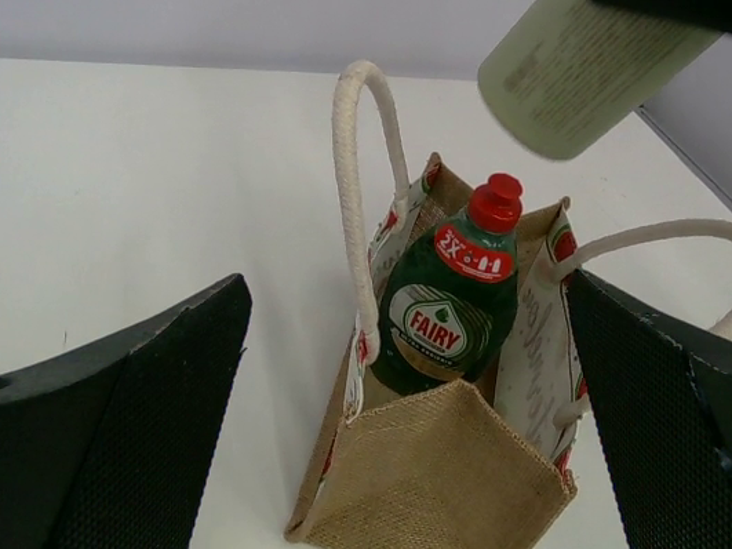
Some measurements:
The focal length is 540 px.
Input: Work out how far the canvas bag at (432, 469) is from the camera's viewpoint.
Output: About 28.1 centimeters from the camera.
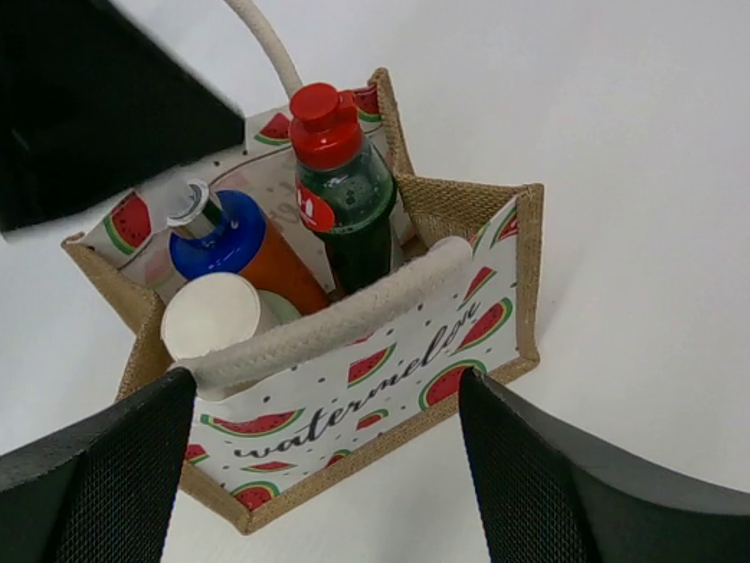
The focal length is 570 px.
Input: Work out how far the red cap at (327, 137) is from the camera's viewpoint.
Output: About 23.2 centimeters from the camera.
